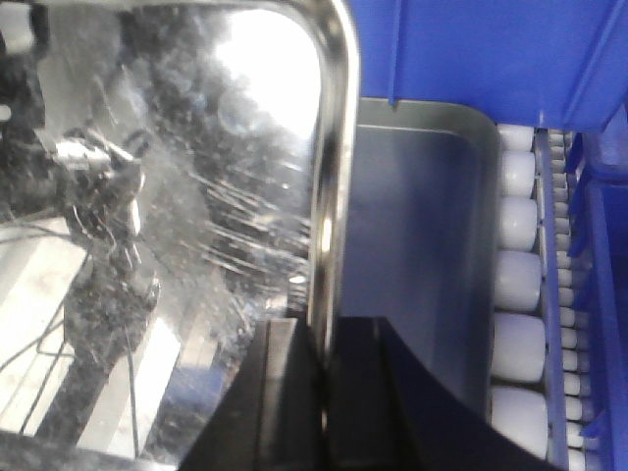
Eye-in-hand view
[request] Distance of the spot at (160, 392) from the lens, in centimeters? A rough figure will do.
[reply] 17cm from the camera.
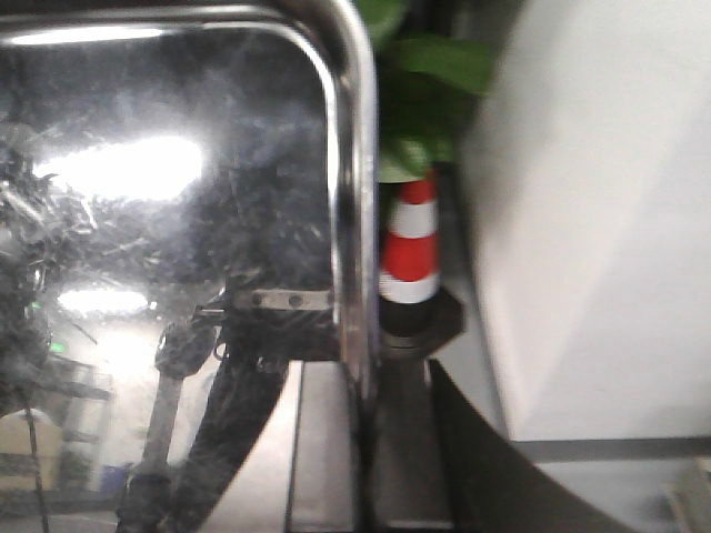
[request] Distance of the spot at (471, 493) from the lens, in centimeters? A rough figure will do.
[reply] 8cm from the camera.
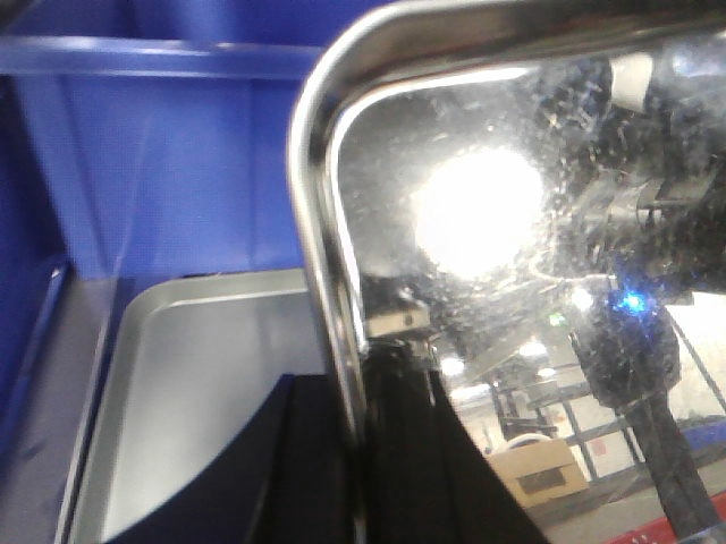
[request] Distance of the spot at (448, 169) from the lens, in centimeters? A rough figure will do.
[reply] 15cm from the camera.
